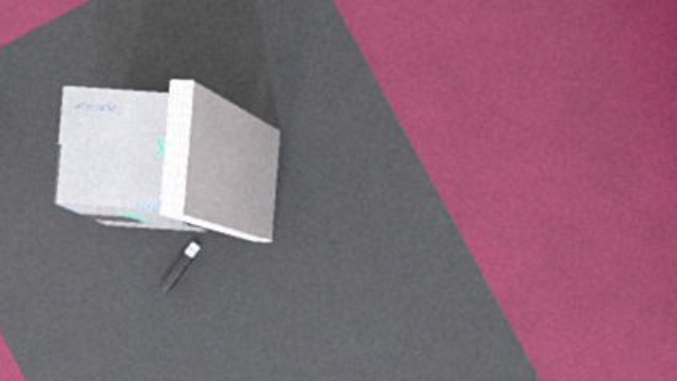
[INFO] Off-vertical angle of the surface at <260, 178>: 13°
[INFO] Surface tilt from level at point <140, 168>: 0°
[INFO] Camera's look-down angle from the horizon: 83°
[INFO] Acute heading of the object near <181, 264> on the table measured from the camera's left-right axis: 54°
